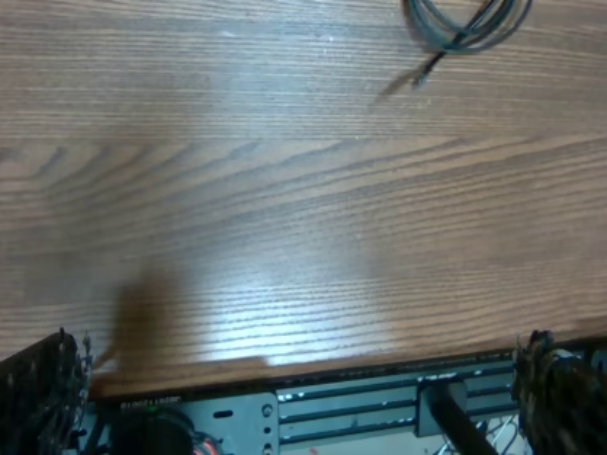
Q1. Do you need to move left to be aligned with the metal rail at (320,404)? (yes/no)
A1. no

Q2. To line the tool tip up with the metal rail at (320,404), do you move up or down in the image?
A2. down

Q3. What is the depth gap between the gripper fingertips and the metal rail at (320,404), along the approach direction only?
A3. 21.2 centimetres

